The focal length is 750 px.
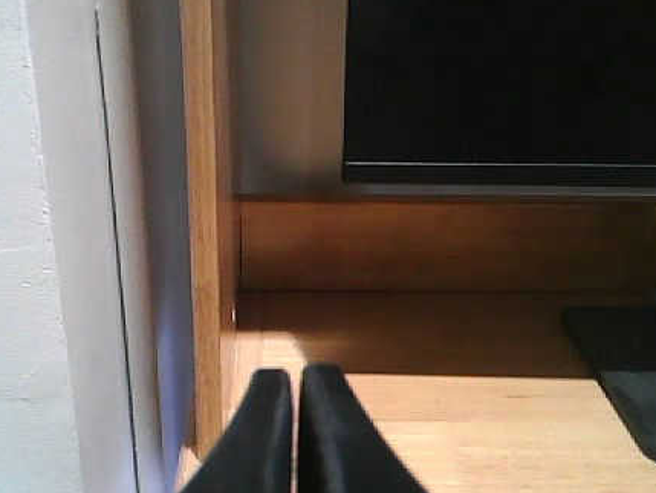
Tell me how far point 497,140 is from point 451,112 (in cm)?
3.2

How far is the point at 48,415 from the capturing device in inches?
16.93

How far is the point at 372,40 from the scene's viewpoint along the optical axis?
42.3 centimetres

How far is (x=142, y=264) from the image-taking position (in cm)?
50.7

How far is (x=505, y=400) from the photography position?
1.688ft

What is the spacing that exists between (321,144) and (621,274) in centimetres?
27.5

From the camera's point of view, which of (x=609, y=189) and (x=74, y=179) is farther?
(x=609, y=189)

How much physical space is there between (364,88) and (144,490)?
0.975ft

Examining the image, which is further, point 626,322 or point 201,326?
point 626,322

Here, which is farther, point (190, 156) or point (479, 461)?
point (479, 461)

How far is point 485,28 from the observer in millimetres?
420

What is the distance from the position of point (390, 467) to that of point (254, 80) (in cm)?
55.2

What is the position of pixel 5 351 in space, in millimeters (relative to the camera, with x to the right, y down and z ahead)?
(-177, 58, 411)

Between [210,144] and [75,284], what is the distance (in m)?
0.12

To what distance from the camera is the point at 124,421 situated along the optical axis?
494 millimetres

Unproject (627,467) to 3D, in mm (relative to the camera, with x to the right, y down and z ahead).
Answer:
(174, 129, 456)

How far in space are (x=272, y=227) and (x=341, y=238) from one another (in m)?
0.06

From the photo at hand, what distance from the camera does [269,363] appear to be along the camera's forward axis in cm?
55.1

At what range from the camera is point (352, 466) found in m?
0.09

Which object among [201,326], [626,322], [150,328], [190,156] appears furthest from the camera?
[626,322]

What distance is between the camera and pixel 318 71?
61.2 centimetres

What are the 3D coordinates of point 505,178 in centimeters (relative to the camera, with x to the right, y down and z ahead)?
(10.3, -4.0, 44.8)

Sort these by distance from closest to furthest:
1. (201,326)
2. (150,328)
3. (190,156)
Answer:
1. (190,156)
2. (201,326)
3. (150,328)
